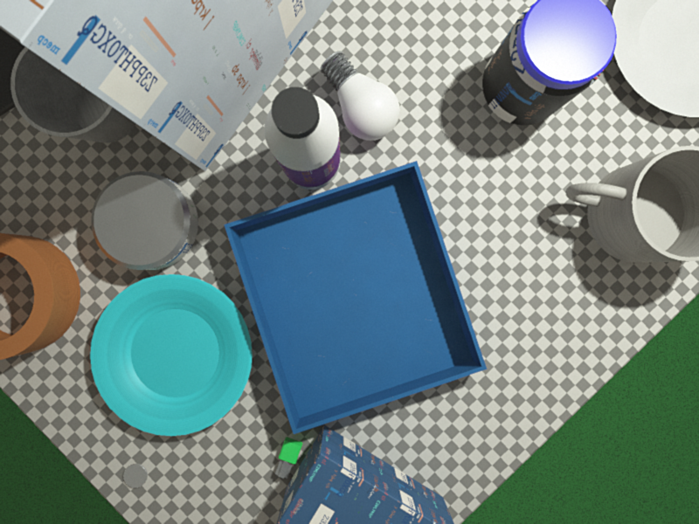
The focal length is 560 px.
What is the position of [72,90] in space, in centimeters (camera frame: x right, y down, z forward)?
(-24.7, -15.3, 50.1)

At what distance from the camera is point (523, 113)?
47.8 cm

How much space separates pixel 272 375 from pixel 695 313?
1066mm

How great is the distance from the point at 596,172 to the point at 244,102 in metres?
0.324

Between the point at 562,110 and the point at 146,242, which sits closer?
the point at 146,242

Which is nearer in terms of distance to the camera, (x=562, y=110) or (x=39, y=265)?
(x=39, y=265)

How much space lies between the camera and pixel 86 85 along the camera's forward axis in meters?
0.278

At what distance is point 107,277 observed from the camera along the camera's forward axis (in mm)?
513

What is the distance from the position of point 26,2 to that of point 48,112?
0.915 ft

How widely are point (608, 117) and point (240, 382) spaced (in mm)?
412

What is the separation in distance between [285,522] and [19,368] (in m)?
0.283

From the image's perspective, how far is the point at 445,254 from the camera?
477 millimetres

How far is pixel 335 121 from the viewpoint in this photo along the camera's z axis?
0.398 m

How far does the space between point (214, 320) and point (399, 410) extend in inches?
7.35

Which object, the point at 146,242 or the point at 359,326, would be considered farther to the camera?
the point at 359,326

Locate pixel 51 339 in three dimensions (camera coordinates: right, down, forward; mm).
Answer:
(-262, 68, 494)

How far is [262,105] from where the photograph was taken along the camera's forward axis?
1.692ft

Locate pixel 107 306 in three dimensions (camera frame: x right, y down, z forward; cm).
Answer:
(-22.1, 4.0, 51.2)

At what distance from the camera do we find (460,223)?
0.515 meters

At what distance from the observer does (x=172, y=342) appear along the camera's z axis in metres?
0.508

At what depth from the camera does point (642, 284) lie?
51.5 centimetres
